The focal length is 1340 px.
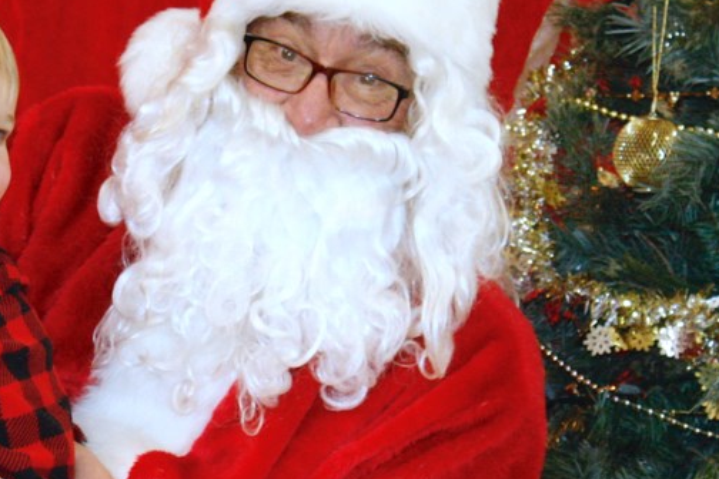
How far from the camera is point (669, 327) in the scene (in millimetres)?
2244

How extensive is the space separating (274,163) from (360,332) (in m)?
0.30

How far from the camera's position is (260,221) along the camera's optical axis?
2.13 m

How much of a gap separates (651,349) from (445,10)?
0.71 m

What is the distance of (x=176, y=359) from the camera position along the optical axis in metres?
2.08

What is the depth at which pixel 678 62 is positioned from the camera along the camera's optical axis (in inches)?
88.8

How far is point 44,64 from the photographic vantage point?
2.85m

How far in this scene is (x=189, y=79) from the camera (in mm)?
2131

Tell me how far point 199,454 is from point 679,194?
894 millimetres

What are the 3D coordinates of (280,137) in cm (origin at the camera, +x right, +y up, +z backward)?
(-13, 16, -211)

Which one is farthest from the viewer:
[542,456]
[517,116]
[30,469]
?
[517,116]

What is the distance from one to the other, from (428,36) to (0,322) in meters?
0.79

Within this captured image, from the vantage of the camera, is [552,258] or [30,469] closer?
[30,469]

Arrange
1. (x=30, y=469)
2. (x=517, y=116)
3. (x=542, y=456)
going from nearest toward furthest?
(x=30, y=469)
(x=542, y=456)
(x=517, y=116)

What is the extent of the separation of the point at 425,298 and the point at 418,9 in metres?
0.44

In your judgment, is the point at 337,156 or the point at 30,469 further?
the point at 337,156

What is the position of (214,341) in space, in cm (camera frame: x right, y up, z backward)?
(-23, -16, -209)

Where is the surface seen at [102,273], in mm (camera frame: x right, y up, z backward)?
(-427, -55, -2199)

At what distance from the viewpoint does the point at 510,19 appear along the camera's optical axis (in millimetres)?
3269

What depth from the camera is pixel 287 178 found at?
6.95 feet

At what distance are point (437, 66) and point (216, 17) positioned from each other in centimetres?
36

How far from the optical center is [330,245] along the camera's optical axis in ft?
6.96
